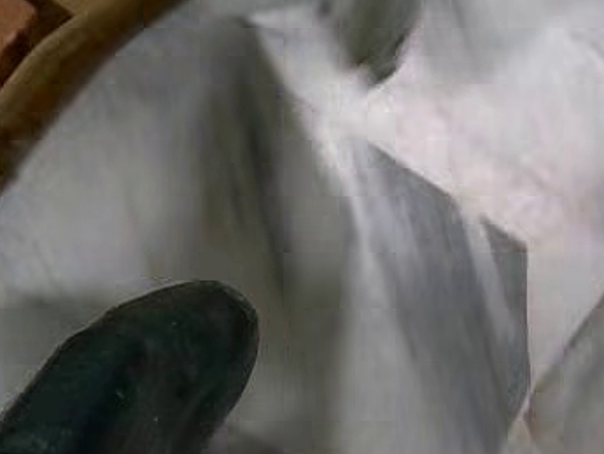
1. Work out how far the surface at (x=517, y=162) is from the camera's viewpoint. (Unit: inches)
29.3 inches.
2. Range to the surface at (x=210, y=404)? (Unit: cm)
8.8 centimetres.
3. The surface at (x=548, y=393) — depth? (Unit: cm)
68.1 centimetres.
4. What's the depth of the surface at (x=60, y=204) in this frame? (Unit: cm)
69.4 centimetres.
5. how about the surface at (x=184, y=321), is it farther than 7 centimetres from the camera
Yes.
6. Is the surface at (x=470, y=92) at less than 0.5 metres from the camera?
No.
